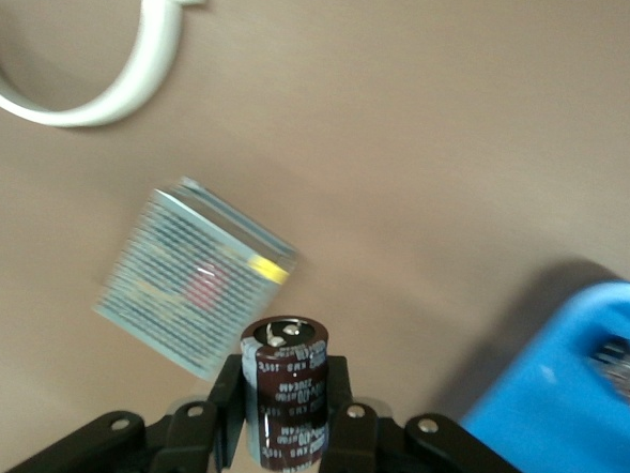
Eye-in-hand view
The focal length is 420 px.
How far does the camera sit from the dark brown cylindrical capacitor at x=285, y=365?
13.2 centimetres
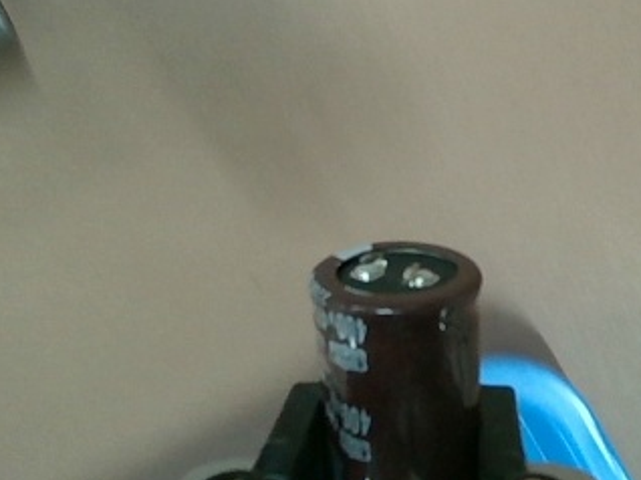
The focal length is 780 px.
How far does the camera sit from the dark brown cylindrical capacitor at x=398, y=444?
13.7 centimetres
